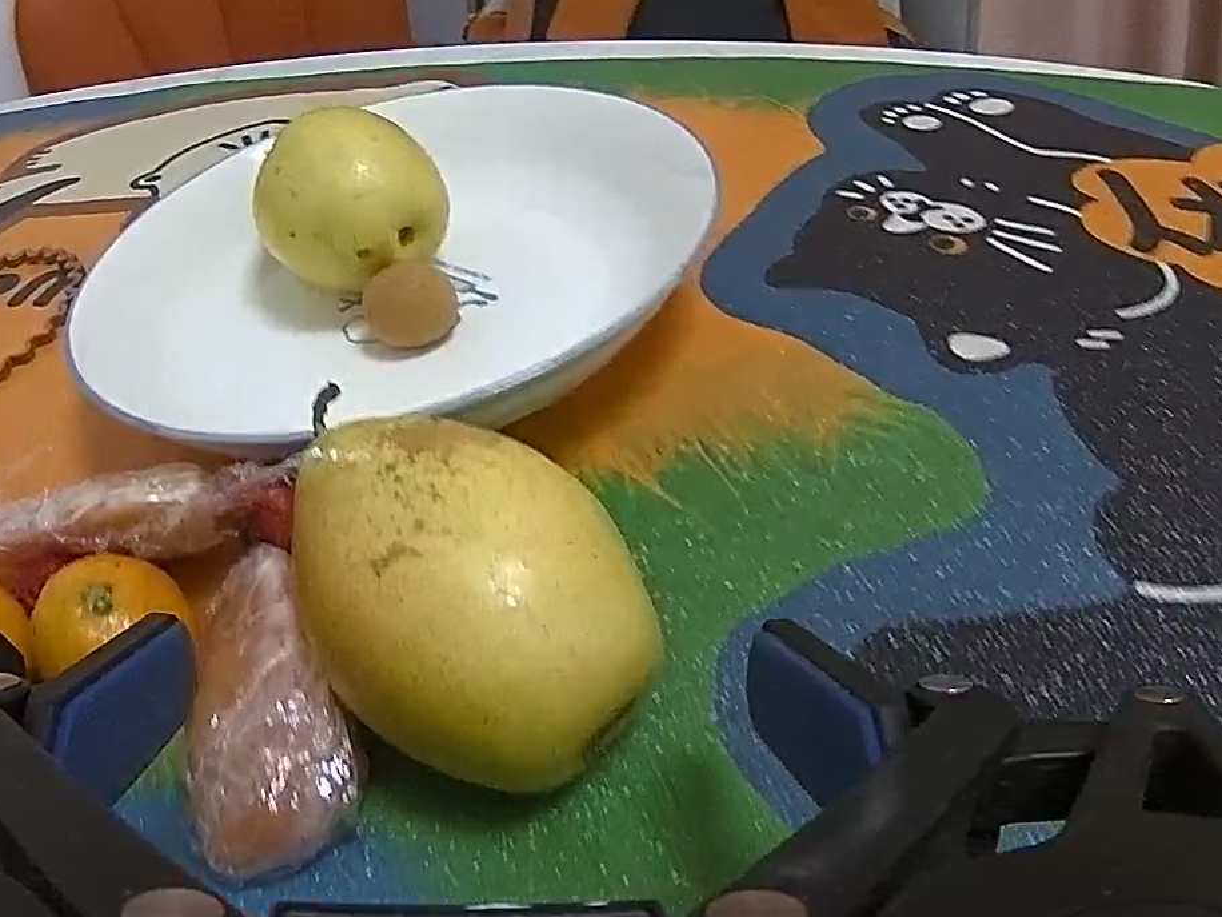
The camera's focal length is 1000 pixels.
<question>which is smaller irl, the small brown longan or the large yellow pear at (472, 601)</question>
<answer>small brown longan</answer>
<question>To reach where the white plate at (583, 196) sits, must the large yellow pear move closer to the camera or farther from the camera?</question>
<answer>farther</answer>
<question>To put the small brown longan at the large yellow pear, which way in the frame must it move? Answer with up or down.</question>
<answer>down</answer>
